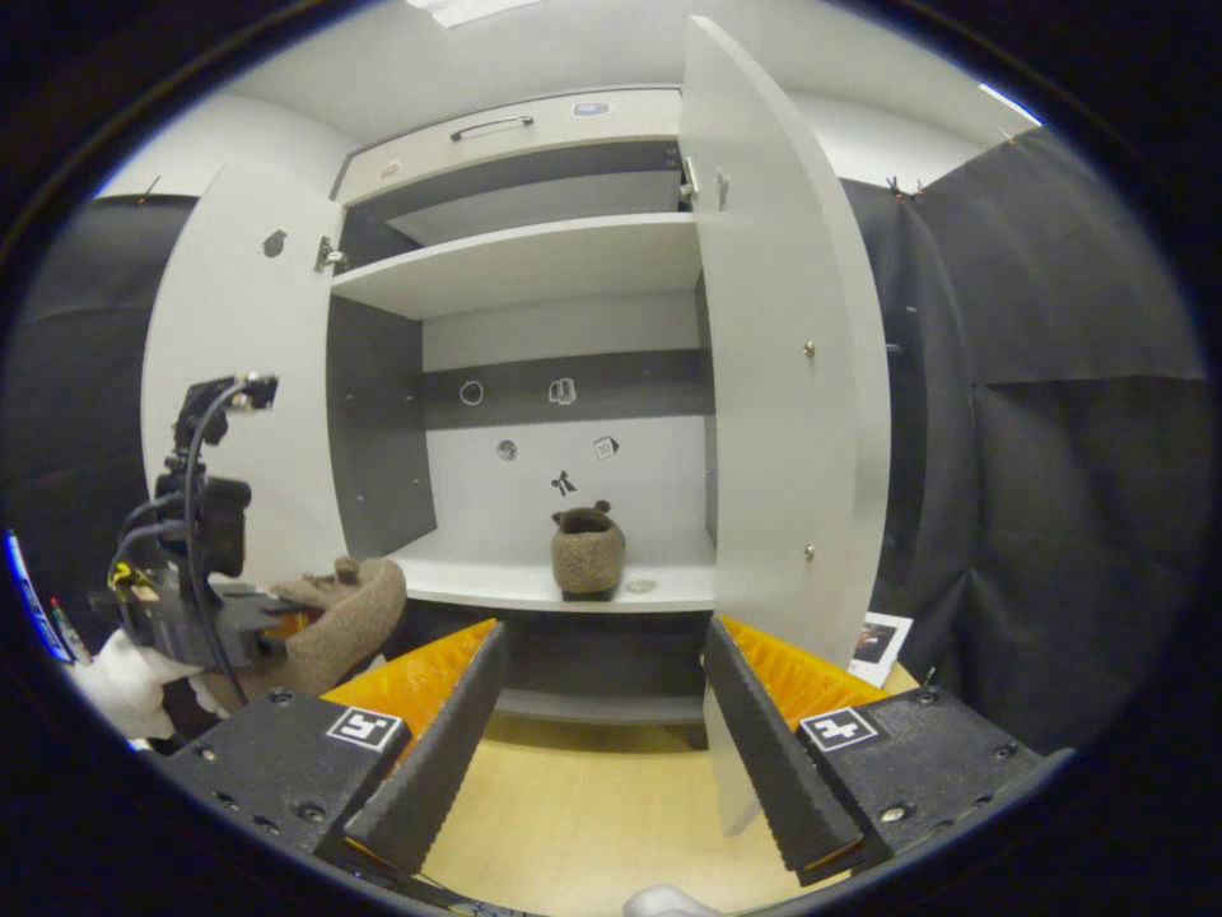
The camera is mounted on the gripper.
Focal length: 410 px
If a grayscale depth render shows close things white and distant things black, which would be blacker, the dark strip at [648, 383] or the plush toy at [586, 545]?
the dark strip

If you convert top-origin pixel y to y-up coordinates using y' = height - y, which has the larger y', the dark strip or the plush toy?
the dark strip

Cutting away the image from the top down, is the dark strip gone before the plush toy?
yes

